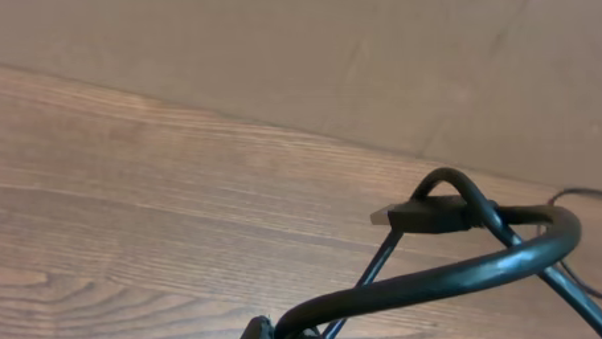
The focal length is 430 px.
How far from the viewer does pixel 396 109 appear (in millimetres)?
552

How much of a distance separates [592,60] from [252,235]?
1.405 feet

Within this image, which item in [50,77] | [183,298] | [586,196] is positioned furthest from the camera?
[586,196]

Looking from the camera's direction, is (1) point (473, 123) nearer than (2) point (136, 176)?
No

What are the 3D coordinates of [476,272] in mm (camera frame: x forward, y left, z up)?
(87, -36, -21)

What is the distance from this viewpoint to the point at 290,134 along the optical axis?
0.570m

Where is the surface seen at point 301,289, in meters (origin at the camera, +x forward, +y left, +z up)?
(0.426, 0.000, -0.120)

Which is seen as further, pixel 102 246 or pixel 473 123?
pixel 473 123

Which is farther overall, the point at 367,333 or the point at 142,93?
the point at 142,93

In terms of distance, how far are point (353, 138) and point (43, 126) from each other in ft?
1.237

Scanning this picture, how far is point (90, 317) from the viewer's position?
0.354 meters

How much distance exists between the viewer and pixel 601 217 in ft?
2.070

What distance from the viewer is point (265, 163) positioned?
52.4 centimetres

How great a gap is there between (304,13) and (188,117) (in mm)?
191

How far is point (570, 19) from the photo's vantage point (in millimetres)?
462

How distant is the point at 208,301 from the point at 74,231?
0.145 metres

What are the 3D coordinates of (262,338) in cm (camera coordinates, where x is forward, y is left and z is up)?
(8.1, 0.7, -3.2)

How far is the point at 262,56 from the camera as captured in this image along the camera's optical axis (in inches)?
19.74

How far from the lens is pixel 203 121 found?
0.541 metres

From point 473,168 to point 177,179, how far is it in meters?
0.412

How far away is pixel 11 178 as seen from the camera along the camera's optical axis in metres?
0.418

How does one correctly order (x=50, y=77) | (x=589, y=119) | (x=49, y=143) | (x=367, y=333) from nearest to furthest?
(x=367, y=333) < (x=49, y=143) < (x=50, y=77) < (x=589, y=119)

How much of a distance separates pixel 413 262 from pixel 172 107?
0.347 m
